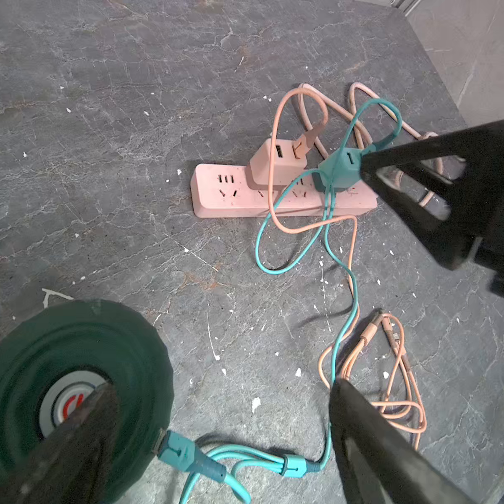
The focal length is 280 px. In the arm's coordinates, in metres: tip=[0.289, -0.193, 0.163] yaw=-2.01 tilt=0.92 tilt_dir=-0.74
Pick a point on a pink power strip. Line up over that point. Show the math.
Pink power strip: at (225, 196)
Where the gripper would land: (155, 380)
Gap right in the picture ≈ 0.048 m
Gap up in the picture ≈ 0.150 m
Picture right, in the arm's axes = (cos(yaw), sin(yaw)) = (cos(-2.01), sin(-2.01)) = (-0.425, -0.905)
Picture up, in the arm's axes = (-sin(yaw), cos(yaw)) = (0.905, -0.425)
Move = gap right × picture right + gap up × picture up = 0.048 × (-0.425, -0.905) + 0.150 × (0.905, -0.425) = (0.115, -0.107) m
Goal = tip + move = (0.289, -0.193) + (0.115, -0.107) = (0.404, -0.300) m
Length of the move = √(0.115² + (-0.107)²) = 0.157 m
Lined up before moving (within 0.02 m)? 0.157 ≥ 0.02, so no
